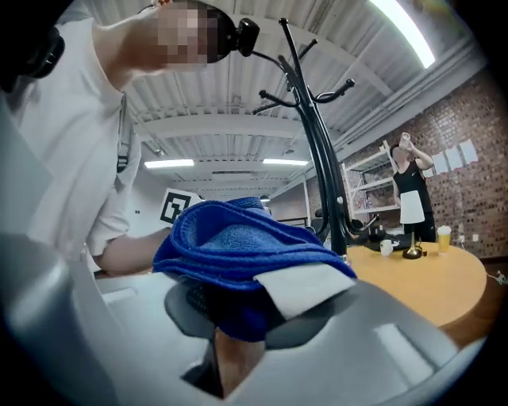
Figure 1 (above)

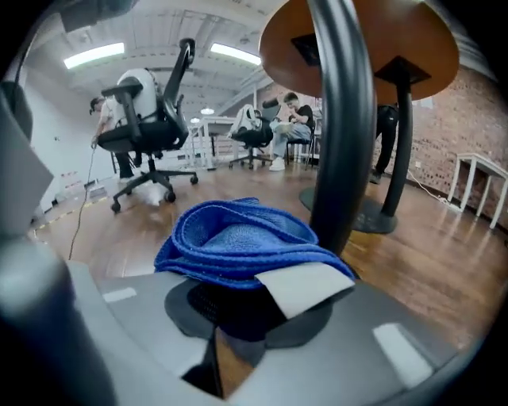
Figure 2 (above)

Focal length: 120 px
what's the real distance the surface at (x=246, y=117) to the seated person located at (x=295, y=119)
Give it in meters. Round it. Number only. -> 0.7
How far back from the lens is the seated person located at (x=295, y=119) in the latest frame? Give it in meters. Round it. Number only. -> 1.4
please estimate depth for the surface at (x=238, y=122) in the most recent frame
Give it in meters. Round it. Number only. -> 1.4
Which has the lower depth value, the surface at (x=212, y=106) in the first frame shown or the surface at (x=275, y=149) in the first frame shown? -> surface at (x=212, y=106) in the first frame shown
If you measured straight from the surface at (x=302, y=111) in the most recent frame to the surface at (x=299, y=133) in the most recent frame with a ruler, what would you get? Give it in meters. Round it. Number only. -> 0.4
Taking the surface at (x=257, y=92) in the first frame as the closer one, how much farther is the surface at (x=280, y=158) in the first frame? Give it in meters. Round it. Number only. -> 1.9
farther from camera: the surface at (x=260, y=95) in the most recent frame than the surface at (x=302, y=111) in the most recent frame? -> yep
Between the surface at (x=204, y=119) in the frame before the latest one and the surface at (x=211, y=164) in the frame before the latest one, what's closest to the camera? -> surface at (x=204, y=119) in the frame before the latest one
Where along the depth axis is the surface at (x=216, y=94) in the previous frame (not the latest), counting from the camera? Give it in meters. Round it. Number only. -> 1.3
